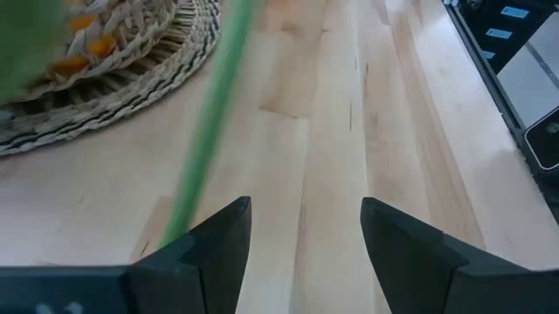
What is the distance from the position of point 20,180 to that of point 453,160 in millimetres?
317

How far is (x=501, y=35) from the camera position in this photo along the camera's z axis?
0.573m

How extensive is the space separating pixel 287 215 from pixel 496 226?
158 millimetres

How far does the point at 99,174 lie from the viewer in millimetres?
182

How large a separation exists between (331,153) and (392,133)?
2.63 inches

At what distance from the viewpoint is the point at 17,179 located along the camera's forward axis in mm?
171

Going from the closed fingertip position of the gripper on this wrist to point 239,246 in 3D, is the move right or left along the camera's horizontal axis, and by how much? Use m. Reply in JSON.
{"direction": "left", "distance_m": 0.023}

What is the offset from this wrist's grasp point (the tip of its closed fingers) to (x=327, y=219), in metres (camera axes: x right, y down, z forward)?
(0.020, 0.020, 0.079)

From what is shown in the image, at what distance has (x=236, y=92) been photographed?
0.252 metres

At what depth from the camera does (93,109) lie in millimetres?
207

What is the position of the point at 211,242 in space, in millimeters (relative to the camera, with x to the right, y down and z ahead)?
(-17, 20, 69)

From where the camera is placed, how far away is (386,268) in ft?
0.281

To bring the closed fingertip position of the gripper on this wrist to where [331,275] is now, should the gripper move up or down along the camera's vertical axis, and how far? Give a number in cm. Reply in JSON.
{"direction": "down", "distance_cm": 4.9}

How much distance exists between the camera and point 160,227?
167mm

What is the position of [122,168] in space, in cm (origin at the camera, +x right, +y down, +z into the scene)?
(-10.6, 0.6, 18.7)

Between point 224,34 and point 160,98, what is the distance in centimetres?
12.1

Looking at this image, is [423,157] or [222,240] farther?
[423,157]

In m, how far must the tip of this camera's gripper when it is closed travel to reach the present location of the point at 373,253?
0.028

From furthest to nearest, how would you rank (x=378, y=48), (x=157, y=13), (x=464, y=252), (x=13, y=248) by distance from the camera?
(x=378, y=48)
(x=157, y=13)
(x=13, y=248)
(x=464, y=252)

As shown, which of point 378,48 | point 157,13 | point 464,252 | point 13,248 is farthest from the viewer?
point 378,48

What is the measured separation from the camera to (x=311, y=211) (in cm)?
19.1

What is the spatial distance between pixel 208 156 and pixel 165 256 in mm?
148

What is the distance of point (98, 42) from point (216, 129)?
0.097 metres

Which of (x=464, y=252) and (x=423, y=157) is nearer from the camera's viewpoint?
(x=464, y=252)

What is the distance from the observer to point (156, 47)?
26.2 centimetres

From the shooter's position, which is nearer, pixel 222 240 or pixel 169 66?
pixel 222 240

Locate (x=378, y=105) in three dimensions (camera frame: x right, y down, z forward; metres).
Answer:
(0.094, -0.053, 0.273)
